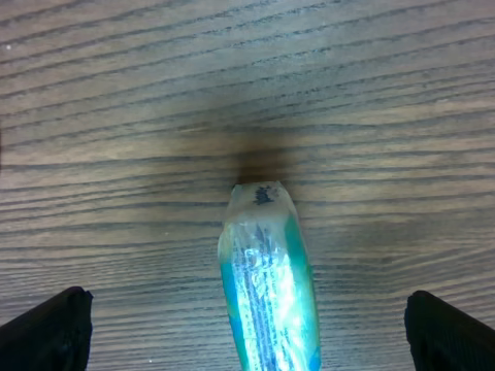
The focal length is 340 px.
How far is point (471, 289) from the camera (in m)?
0.170
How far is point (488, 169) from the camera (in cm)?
15.8
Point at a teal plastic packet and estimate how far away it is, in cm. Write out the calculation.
Location: (263, 257)
Opposite edges: (223, 287), (311, 272)
Apparent size = sqrt((311 - 223)^2 + (287 - 272)^2) = 89 px
Actual size: about 3.0 cm
Depth = focal length * actual size / apparent size = 340 * 3.0 / 89 = 11.5 cm
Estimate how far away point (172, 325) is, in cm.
17.3
